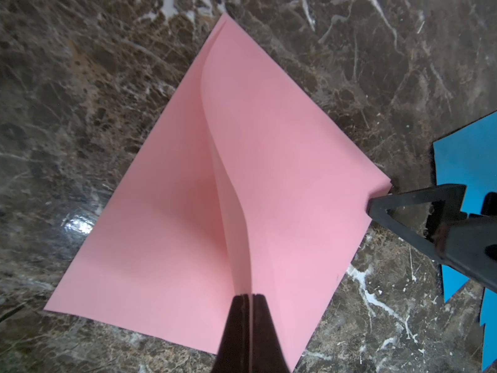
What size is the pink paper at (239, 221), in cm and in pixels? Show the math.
Actual span ≈ 19.1 cm
Endpoints: (167, 340), (312, 102)
Span in pixels = √((312 − 167)² + (340 − 102)²) = 279 px
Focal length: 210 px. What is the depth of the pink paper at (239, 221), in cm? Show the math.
Depth = focal length × actual span ÷ span in pixels = 210 × 19.1 ÷ 279 = 14.4 cm
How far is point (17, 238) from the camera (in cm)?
11.0
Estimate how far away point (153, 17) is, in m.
0.116
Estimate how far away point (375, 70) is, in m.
0.176
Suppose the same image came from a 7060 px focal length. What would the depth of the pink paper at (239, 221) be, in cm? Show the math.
Depth = focal length × actual span ÷ span in pixels = 7060 × 19.1 ÷ 279 = 483.3 cm
